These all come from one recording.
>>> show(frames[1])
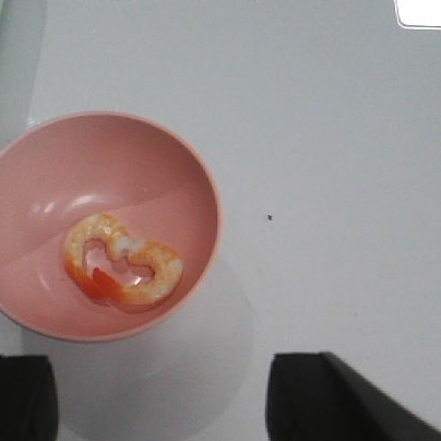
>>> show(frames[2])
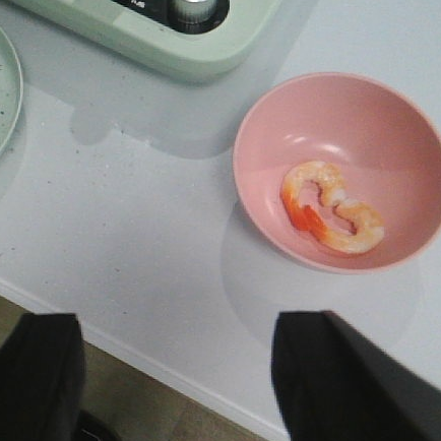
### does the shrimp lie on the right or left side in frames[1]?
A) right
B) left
B

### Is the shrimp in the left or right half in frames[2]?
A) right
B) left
A

